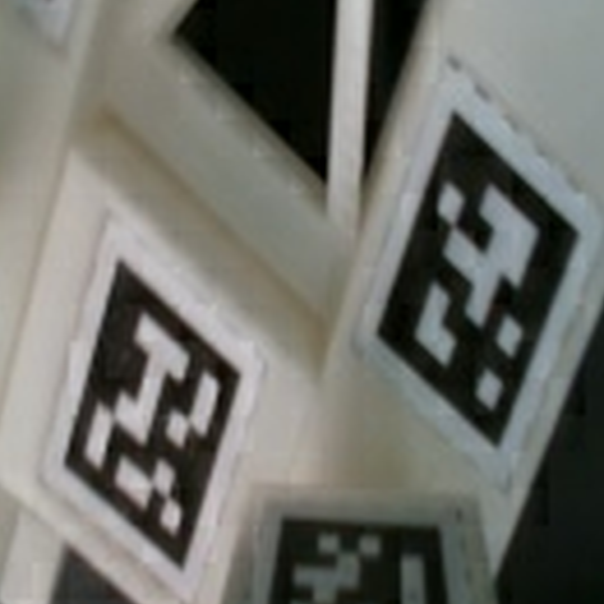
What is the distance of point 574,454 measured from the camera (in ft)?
0.67

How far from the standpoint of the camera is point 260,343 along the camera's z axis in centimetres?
10.6

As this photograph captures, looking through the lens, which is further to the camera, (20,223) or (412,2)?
(412,2)

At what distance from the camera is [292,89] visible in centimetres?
19.4

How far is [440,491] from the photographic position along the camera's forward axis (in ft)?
0.35

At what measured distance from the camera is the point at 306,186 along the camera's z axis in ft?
0.37

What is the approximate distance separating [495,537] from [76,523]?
6.3cm

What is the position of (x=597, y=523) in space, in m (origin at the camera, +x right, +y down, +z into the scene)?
(0.083, 0.035, 0.206)

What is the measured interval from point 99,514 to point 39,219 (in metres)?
0.03

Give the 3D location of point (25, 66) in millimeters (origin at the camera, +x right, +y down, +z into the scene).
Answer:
(-38, -18, 102)

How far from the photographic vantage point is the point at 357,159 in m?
0.11

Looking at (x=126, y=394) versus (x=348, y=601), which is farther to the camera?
(x=126, y=394)

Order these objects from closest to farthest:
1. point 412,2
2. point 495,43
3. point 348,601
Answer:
point 348,601, point 495,43, point 412,2

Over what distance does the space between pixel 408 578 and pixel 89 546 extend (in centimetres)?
5.7

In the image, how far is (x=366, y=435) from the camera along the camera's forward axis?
0.11 m

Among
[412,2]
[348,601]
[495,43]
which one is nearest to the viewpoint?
[348,601]

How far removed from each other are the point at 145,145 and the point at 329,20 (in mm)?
90

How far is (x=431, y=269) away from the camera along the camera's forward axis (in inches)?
4.06

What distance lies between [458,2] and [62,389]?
65 millimetres

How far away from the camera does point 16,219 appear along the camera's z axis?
0.343 ft

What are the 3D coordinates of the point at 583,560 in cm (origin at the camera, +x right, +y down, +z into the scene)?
(8.0, 4.2, 20.7)
